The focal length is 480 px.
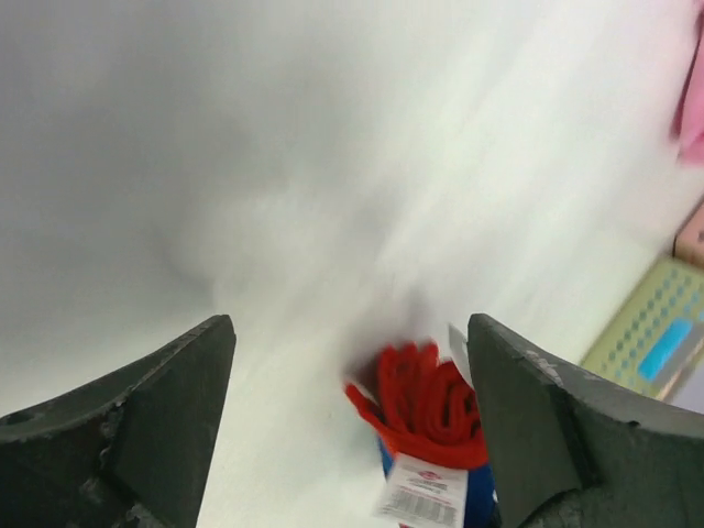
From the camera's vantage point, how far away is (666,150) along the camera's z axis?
37.7 cm

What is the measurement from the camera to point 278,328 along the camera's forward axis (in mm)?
183

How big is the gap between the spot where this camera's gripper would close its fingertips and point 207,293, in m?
0.046

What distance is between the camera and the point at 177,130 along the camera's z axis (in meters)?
0.120

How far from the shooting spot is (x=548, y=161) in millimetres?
256

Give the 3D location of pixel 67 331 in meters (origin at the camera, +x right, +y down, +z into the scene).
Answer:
(-0.077, 0.018, 0.128)

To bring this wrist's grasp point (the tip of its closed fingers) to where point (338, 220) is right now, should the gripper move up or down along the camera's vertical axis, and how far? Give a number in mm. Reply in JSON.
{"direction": "up", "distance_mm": 35}

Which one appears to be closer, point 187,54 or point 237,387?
point 187,54

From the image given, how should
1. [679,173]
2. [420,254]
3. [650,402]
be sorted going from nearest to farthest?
1. [650,402]
2. [420,254]
3. [679,173]

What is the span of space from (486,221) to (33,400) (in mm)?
205

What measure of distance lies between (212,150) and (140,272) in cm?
4.0

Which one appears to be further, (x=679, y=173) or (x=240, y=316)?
(x=679, y=173)

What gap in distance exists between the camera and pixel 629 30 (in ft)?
0.796

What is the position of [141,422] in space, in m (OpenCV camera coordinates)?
(-0.036, 0.027, 0.081)

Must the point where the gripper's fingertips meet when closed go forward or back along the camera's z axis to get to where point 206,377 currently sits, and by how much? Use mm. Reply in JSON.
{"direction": "back", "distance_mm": 33}

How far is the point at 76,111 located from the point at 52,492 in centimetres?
8.0

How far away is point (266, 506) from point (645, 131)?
34.0 centimetres

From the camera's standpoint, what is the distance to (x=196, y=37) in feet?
0.367

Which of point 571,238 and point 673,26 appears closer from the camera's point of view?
point 673,26

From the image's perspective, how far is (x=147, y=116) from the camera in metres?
0.113

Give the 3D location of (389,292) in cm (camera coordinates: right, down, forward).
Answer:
(1.8, 1.3, 22.0)

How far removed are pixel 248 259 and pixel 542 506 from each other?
109 millimetres

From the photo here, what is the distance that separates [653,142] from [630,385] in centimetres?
29.7

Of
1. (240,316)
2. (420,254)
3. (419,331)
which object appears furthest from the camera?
(419,331)

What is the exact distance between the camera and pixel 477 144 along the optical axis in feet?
0.678

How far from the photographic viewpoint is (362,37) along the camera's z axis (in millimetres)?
141

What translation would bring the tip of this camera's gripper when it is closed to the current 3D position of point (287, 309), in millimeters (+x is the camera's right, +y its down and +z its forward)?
(-23, -2, 31)
